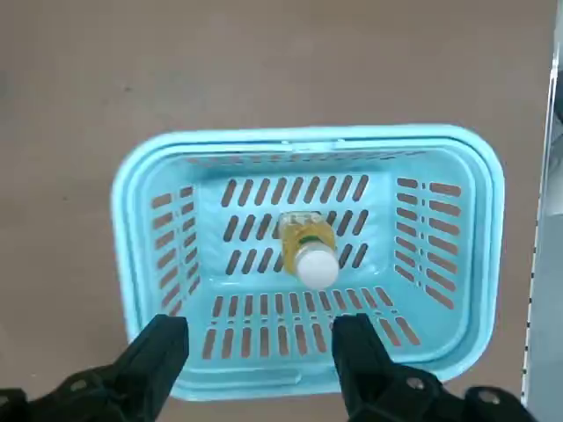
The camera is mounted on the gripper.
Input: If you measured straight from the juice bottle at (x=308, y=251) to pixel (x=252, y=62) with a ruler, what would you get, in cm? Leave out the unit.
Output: 25.8
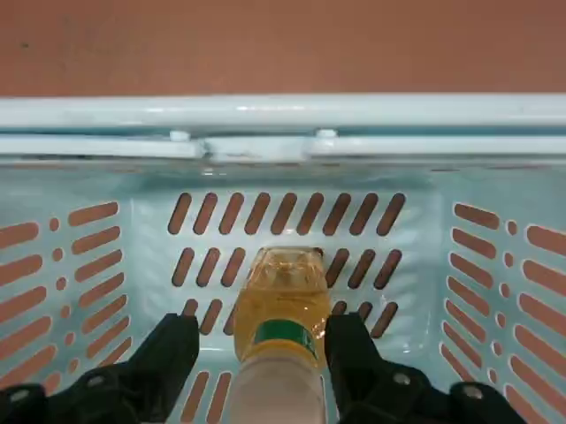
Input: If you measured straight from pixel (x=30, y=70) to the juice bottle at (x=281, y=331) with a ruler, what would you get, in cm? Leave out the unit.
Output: 28.7
